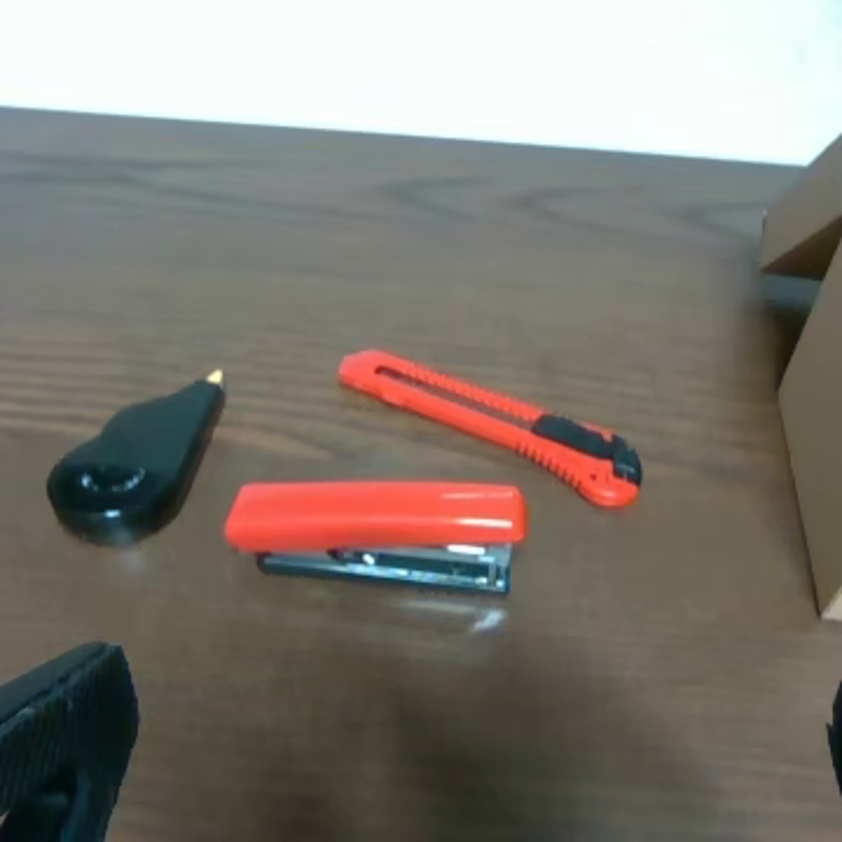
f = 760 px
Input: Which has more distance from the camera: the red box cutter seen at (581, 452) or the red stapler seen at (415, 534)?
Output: The red box cutter, I'd say.
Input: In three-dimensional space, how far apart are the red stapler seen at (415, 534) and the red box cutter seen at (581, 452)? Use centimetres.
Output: They're about 9.5 centimetres apart.
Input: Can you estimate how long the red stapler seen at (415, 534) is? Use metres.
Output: Approximately 0.099 metres.
